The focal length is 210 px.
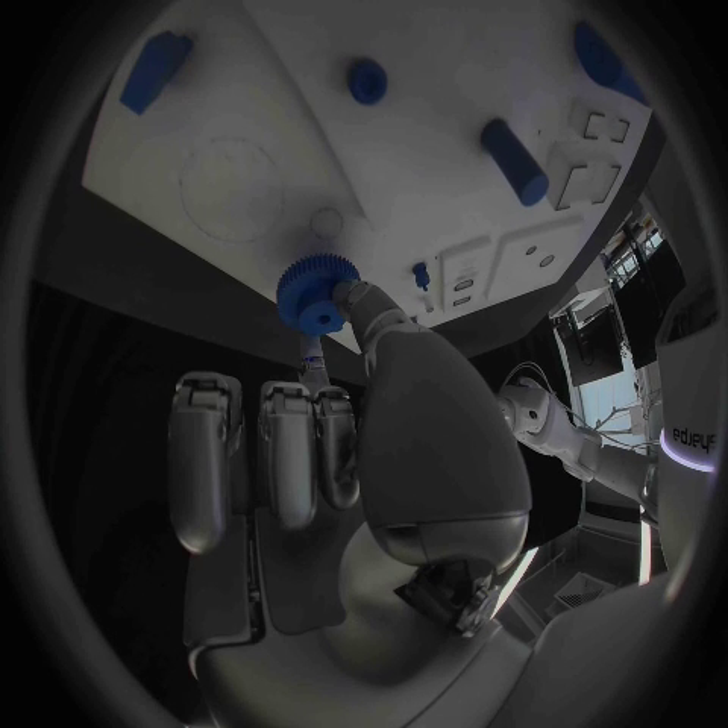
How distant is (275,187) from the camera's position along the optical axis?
93mm

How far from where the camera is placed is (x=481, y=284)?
0.718 ft

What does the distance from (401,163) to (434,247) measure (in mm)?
92

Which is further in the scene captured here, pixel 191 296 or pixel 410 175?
pixel 191 296

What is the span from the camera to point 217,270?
0.14 meters

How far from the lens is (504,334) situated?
0.47 metres

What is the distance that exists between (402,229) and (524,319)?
1.448ft

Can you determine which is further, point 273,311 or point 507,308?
point 507,308

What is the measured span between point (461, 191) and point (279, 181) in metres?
0.11

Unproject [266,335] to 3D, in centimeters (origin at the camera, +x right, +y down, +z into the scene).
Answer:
(-12.3, -2.9, 25.0)

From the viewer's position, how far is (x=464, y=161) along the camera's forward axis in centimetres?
8.1

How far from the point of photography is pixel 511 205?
0.12 m

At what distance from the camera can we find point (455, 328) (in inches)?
14.16

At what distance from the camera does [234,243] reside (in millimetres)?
116

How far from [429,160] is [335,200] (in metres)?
0.06

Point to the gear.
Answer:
(314,293)

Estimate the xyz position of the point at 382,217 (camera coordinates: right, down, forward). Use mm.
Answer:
(15, -74, 116)
